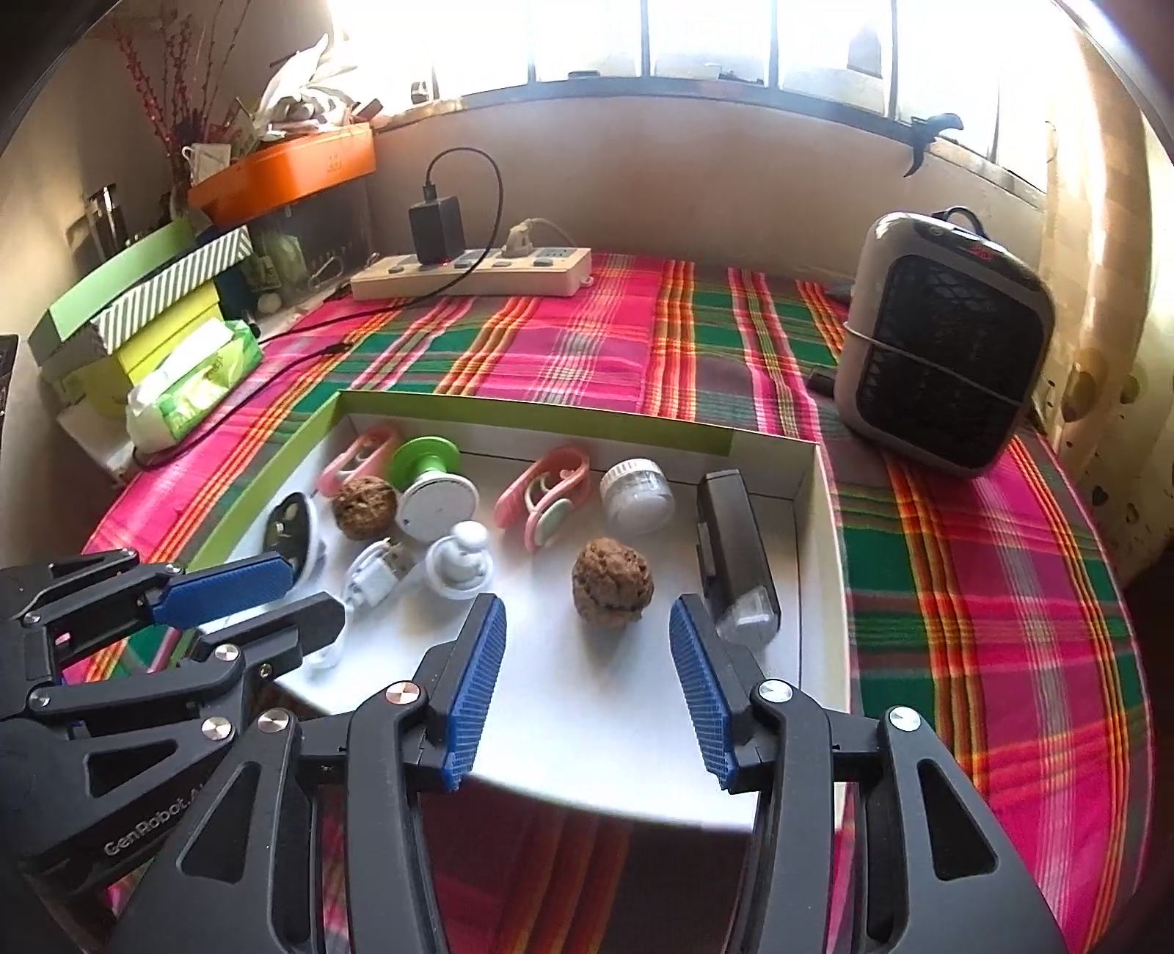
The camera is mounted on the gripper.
The black charger is at a depth of 14.6 in.
The real width of the walnut is roughly 1.1 in.
Judging by eye, the grey fan heater is 6.1 in from the camera.
